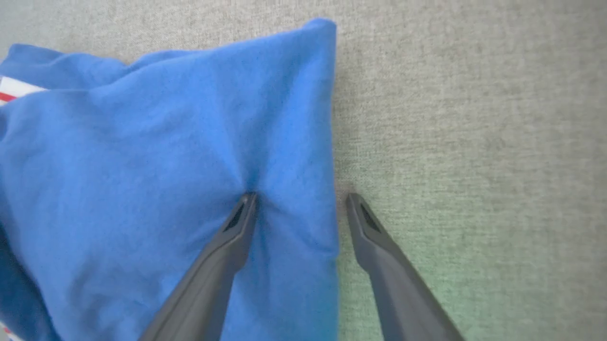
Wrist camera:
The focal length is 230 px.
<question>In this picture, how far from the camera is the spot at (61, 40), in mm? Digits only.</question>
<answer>159</answer>
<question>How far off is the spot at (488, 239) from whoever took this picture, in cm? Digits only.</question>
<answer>8.5</answer>
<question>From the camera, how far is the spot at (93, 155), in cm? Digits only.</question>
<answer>10.6</answer>
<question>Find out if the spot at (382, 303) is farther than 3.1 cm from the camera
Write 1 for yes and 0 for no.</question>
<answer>1</answer>
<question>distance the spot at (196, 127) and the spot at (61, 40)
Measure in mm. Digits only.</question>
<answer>157</answer>
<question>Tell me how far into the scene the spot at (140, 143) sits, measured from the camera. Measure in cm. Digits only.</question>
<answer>10.7</answer>
